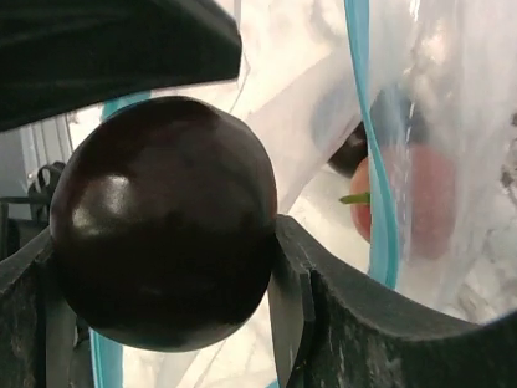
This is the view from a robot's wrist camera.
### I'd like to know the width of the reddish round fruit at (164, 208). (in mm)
53 mm

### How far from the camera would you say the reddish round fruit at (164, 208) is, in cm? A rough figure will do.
11 cm

